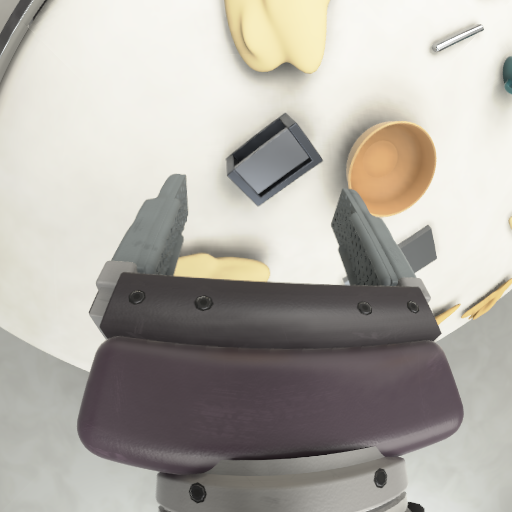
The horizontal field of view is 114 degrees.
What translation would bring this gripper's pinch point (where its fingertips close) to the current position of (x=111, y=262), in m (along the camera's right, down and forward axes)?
(-0.055, 0.036, -0.070)

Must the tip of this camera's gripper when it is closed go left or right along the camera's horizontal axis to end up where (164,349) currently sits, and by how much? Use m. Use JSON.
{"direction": "left", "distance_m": 0.025}

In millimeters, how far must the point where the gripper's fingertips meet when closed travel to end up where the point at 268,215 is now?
249

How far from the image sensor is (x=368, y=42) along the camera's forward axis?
0.730ft

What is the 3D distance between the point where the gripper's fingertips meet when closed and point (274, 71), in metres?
0.211

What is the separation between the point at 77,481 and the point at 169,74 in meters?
2.912

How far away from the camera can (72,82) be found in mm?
212

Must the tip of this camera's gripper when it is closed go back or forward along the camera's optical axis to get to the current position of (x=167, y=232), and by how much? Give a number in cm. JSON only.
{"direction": "back", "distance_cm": 5.0}

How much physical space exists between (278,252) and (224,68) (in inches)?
12.12

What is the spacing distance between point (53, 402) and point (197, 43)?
2.818 meters

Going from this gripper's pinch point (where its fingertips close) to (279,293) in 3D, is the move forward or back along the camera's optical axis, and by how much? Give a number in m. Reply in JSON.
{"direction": "back", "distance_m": 0.083}

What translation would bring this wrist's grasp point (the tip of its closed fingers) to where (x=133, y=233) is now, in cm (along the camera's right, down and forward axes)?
(-5.3, 2.4, -5.6)

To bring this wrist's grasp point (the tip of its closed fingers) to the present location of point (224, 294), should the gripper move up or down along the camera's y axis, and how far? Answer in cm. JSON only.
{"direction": "down", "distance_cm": 4.3}

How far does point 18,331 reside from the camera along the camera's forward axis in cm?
56.4

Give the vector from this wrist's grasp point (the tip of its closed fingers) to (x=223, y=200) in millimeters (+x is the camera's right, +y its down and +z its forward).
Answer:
(-52, -48, 219)

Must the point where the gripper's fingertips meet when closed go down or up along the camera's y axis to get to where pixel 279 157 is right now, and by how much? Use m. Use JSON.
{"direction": "up", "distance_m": 0.078}

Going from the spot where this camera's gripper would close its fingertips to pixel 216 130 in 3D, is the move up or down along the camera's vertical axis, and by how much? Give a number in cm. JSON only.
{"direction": "up", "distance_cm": 12.5}

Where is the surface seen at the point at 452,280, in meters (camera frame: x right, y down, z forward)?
(0.589, 0.073, 0.614)

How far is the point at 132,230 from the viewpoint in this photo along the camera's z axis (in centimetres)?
9.5

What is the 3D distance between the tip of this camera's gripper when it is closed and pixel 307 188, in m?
0.241
